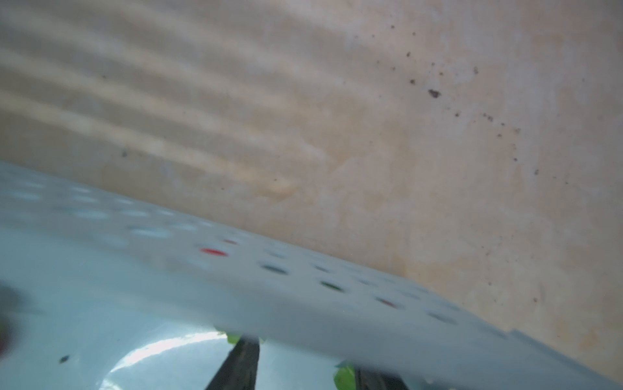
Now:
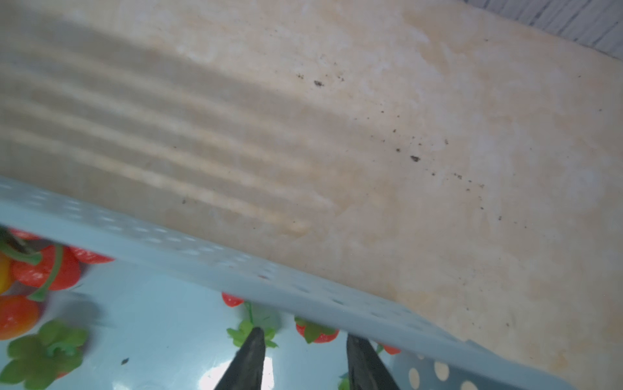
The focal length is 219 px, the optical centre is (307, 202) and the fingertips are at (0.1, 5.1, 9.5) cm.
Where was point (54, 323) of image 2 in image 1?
out of view
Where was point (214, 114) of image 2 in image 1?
[158, 28]
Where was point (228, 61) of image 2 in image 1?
out of view
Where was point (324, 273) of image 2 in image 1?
[315, 245]
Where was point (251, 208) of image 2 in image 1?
[218, 162]
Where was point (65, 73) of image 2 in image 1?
out of view
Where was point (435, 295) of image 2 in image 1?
[452, 269]
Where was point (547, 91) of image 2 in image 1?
out of view
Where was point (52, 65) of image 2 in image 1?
out of view
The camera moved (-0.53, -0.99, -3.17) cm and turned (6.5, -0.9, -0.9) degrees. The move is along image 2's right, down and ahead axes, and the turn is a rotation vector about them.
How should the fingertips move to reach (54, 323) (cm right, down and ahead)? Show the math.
In image 1: out of view, so can't triangulate
Estimated depth ≈ 11.5 cm
Right of the camera ≈ -13.4 cm
Down from the camera ≈ 5.9 cm
Offset = (right, down, depth) - fingertips = (-13.4, 5.9, 11.5) - (0.1, 5.1, 9.5) = (-13.5, 0.8, 2.0) cm
Between the fingers? no
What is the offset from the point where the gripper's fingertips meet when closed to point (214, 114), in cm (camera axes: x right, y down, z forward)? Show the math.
In image 1: (158, 28)
Lens distortion: small
With the camera's turn undone = (158, 28) rotated by (-6.5, 0.9, 0.9) degrees = (176, 65)
Shift in y = 65 - 114 = -49 px
Pixels from centre = 65 - 202 = -137 px
Depth = (focal length × move down - pixels from centre × move ahead) / shift = (219 × (-0.99) - (-137) × (-3.17)) / (-49) = (-216.81 - 434.29) / (-49) = -651.1 / (-49) = 13.3 cm
Right of the camera ≈ -5.7 cm
Down from the camera ≈ -5.0 cm
Offset = (right, down, depth) - fingertips = (-5.7, -5.0, 13.3) - (0.1, 5.1, 9.5) = (-5.8, -10.1, 3.8) cm
Between the fingers? no
